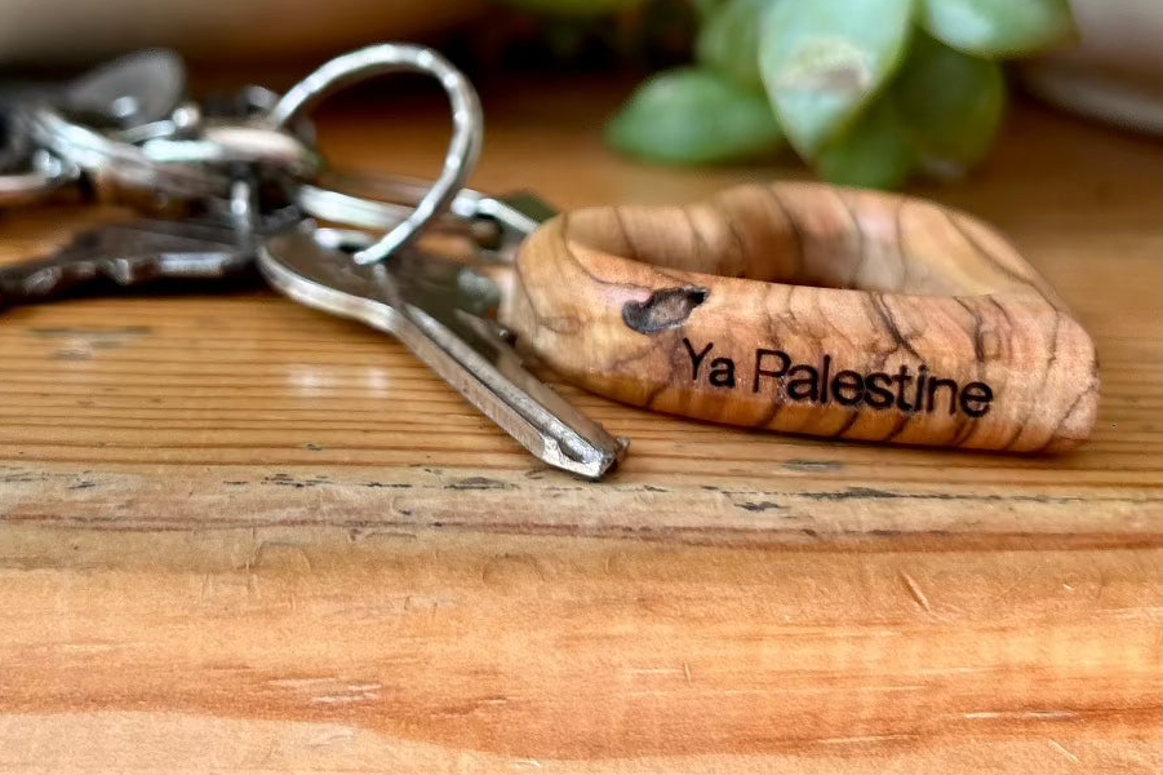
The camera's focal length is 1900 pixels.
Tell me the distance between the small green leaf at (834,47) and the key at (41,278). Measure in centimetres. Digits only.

7.7

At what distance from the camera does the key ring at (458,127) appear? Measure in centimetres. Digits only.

17.7

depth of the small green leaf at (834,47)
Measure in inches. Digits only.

7.2

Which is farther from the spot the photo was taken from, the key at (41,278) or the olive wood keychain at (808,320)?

key

